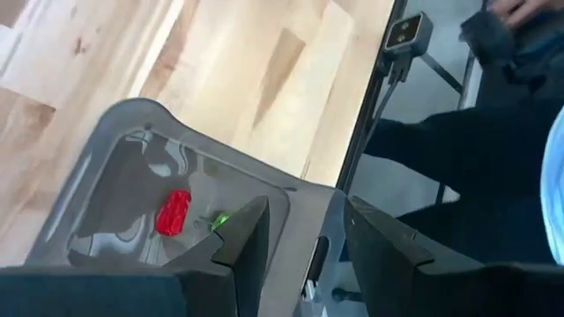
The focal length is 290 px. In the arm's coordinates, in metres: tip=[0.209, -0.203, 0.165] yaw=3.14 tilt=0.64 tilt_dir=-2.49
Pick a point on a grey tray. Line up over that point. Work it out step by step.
Grey tray: at (105, 167)
Spot straight below the gripper: (197, 186)
Offset right in the picture: about -0.072 m
Offset up in the picture: about 0.018 m
Picture right, in the arm's axes = (cos(yaw), sin(yaw)) = (cos(3.14), sin(3.14)) = (-1.000, 0.002)
Picture up, in the arm's axes = (-sin(yaw), cos(yaw)) = (-0.002, -1.000)
Move = offset right * picture right + offset up * picture up = -0.072 * (-1.000, 0.002) + 0.018 * (-0.002, -1.000) = (0.072, -0.018) m
New position = tip + move = (0.209, -0.203) + (0.072, -0.018) = (0.281, -0.221) m
Distance to move = sqrt(0.072^2 + (-0.018)^2) = 0.074 m
Lined up to begin with (within 0.02 m)? 0.074 >= 0.02, so no
